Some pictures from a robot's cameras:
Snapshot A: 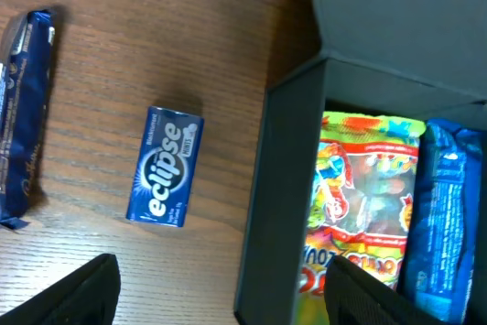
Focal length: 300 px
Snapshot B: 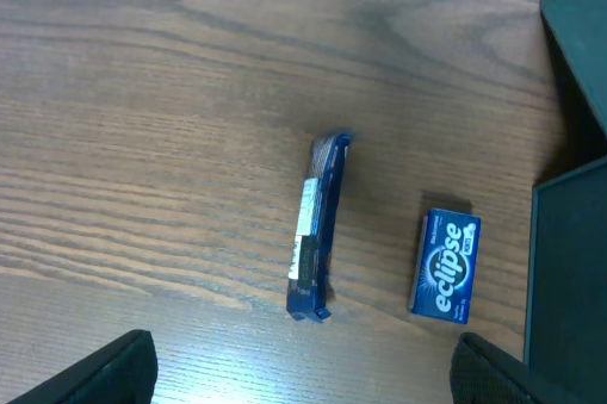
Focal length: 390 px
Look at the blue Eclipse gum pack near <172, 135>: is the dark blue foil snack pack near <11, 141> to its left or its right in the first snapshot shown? Left
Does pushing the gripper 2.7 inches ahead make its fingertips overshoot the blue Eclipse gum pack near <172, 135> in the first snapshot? No
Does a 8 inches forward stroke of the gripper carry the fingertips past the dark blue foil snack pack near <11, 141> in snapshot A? Yes
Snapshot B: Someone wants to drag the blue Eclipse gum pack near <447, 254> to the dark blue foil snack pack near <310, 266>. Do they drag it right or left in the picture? Left
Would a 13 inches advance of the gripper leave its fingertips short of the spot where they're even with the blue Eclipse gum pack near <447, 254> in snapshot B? No
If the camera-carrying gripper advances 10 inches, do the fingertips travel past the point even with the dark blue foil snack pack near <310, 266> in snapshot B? Yes
